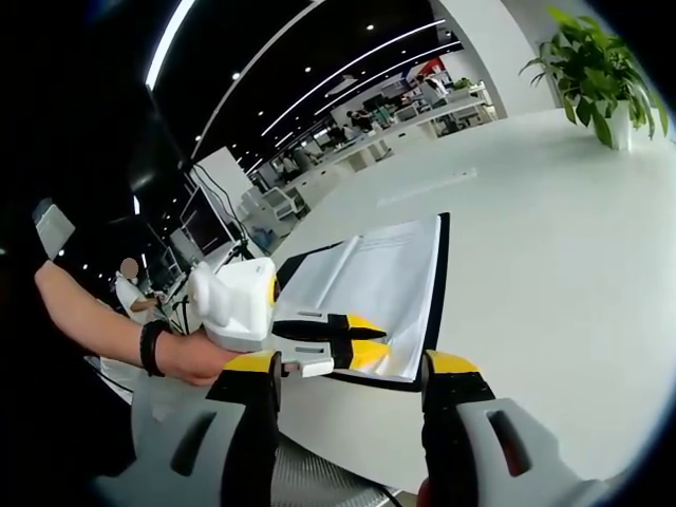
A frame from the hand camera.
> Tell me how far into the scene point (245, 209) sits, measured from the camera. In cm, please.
Depth: 397.9 cm.
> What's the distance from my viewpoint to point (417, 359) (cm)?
The depth is 19.8 cm.
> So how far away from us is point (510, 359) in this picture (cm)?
Maybe 14.3 cm.
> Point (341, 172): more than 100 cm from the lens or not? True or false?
True
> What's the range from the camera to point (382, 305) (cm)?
I'd say 28.3 cm.
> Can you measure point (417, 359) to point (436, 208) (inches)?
My estimate is 12.5 in.
